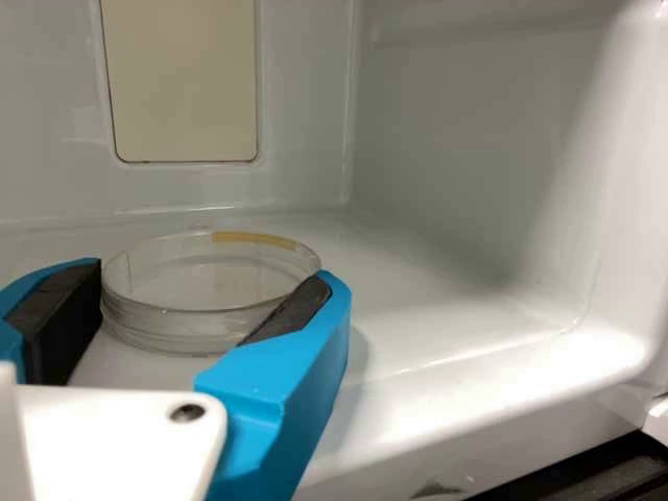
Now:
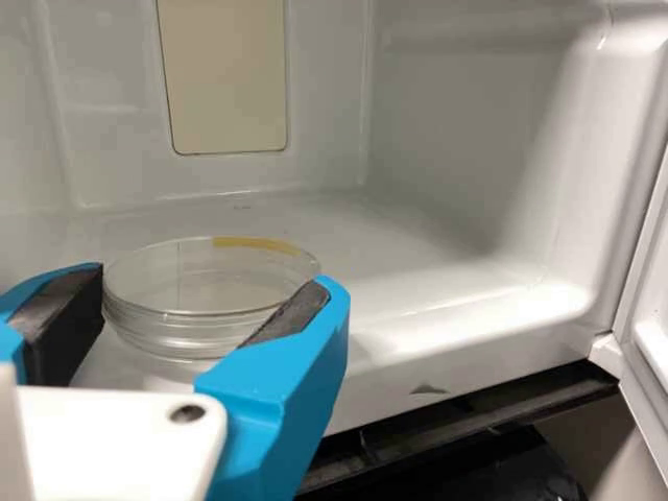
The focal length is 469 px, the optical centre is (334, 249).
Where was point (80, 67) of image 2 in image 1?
out of view
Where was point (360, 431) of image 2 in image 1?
out of view
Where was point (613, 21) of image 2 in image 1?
out of view
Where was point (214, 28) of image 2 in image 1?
out of view
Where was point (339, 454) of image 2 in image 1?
out of view
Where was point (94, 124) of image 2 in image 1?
out of view
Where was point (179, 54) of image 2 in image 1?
out of view
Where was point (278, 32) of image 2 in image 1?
out of view
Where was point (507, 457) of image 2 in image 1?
out of view
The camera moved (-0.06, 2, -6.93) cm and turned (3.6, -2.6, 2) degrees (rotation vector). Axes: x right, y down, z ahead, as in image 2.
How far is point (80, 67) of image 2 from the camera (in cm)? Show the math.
Same point in image 1: out of view, so can't triangulate
Depth by eye ≈ 33.9 cm
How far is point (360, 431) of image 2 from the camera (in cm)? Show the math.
Same point in image 1: out of view, so can't triangulate
Depth by eye ≈ 21.7 cm
